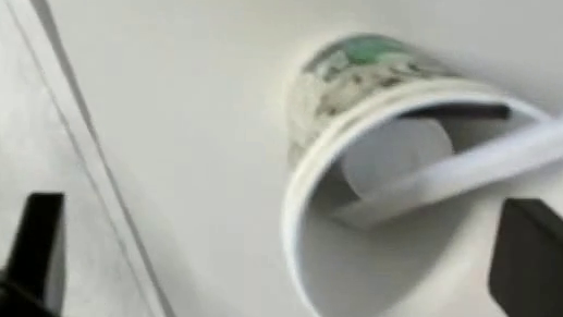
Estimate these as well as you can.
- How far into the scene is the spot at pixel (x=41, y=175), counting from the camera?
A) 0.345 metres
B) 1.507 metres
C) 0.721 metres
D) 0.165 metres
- A
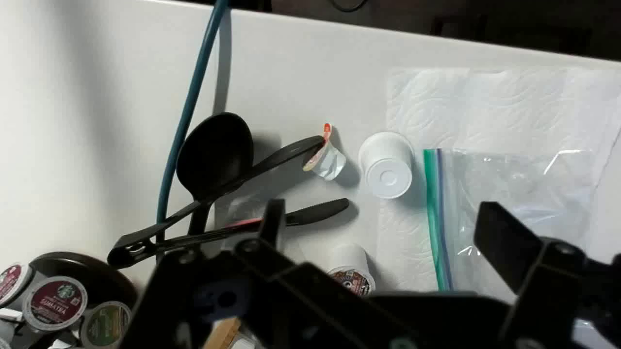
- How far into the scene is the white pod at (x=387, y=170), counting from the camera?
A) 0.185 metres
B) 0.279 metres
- B
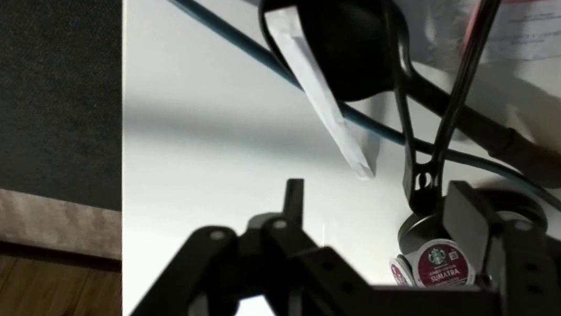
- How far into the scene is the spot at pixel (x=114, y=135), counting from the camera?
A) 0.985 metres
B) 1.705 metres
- B
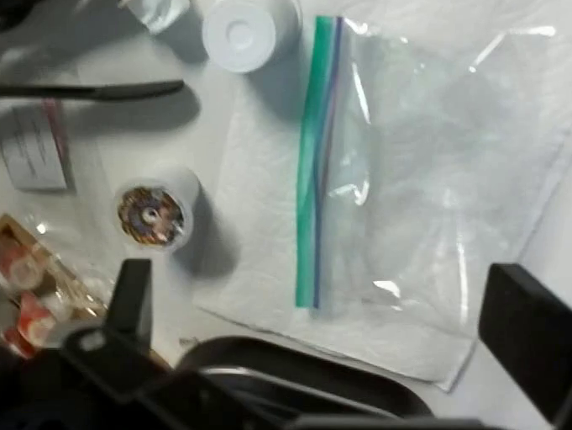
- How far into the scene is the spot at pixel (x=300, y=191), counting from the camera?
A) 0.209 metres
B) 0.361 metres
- B
